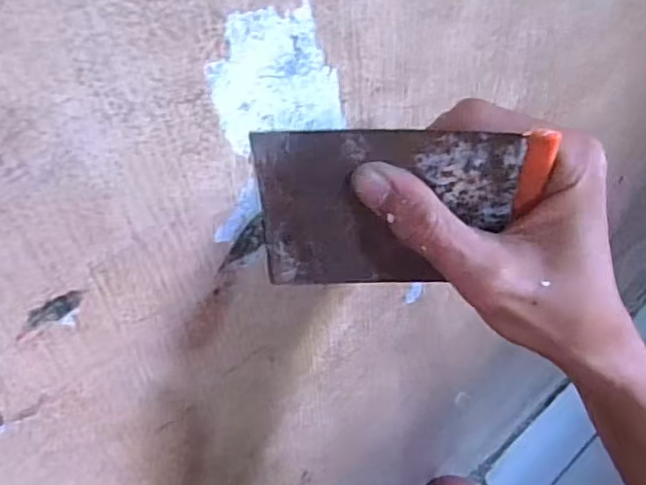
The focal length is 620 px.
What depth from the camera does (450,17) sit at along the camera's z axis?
0.234m

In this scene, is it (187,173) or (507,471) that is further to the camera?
(507,471)

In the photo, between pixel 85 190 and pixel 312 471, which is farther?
pixel 312 471

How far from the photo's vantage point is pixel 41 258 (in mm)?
183

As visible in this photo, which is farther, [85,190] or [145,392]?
[145,392]

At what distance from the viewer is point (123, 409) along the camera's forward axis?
25.1 centimetres

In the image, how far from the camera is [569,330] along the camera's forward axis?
0.722ft

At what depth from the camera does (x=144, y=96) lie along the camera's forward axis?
0.171 m

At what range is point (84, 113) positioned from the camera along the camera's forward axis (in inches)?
6.41

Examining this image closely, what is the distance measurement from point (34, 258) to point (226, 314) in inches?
3.55

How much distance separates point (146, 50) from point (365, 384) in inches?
11.21

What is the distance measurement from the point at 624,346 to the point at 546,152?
0.087 m

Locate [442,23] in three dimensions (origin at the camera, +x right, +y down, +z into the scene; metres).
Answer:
(0.048, -0.087, 0.234)

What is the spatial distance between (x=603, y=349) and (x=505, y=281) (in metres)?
0.056

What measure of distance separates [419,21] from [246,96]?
0.251 ft

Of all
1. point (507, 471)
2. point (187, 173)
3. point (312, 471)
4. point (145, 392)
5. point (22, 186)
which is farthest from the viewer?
point (507, 471)

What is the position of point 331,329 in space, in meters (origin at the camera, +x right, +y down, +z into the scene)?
(0.006, 0.044, 0.328)

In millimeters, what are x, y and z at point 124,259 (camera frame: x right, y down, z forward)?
(-61, 5, 203)

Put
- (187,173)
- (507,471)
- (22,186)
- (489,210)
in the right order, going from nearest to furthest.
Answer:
(22,186) < (187,173) < (489,210) < (507,471)

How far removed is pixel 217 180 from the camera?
20.8 cm

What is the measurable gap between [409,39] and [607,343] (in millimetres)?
138

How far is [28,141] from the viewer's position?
0.158 metres

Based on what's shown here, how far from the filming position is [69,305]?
20.0 cm
